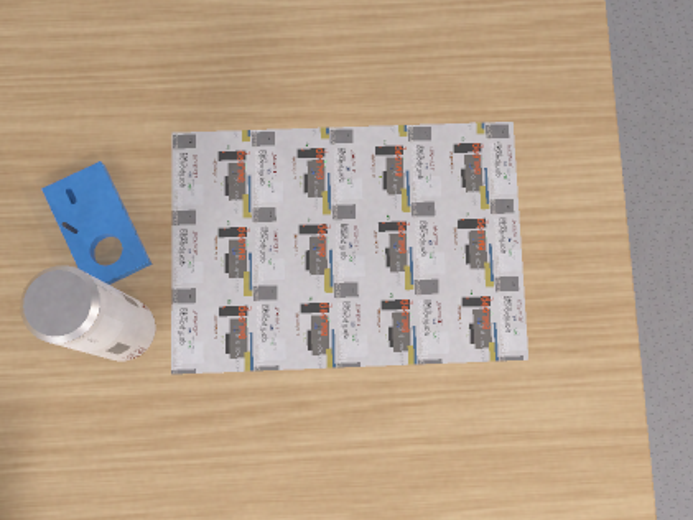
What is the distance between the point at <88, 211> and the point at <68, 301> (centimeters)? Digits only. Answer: 16.3
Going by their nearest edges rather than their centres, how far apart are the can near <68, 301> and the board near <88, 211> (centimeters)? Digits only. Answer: 1.4
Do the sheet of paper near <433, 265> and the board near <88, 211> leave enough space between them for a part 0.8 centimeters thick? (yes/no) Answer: Yes
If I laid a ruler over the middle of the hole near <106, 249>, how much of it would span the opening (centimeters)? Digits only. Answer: 2.7
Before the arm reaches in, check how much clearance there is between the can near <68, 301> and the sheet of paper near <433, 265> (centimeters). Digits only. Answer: 1.3
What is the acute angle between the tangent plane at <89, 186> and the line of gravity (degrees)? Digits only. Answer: 90
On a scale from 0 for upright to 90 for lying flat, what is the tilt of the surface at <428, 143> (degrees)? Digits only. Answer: 90
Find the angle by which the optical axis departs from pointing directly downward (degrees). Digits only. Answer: 13
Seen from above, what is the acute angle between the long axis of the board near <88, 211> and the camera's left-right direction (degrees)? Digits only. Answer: 64
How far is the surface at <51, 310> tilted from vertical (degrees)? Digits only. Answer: 90
